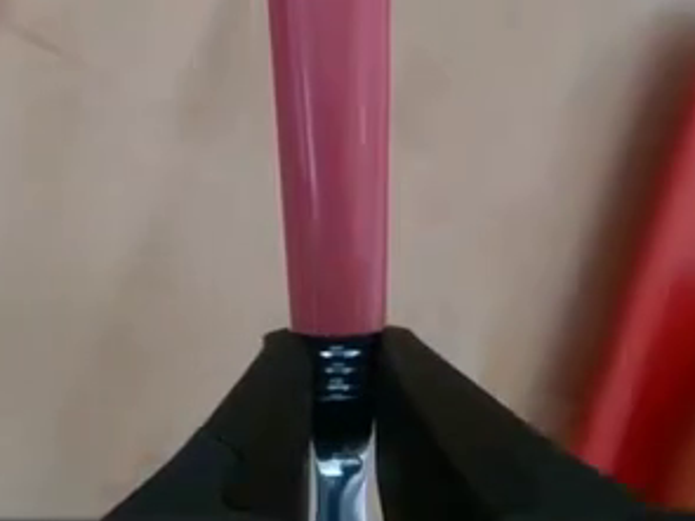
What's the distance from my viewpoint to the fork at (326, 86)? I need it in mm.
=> about 99 mm
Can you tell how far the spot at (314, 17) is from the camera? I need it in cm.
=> about 9.8 cm
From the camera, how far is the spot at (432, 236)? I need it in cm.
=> about 21.4 cm
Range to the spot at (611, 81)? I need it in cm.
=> about 25.6 cm
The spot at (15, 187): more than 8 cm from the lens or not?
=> yep
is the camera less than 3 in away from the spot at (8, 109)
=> nope
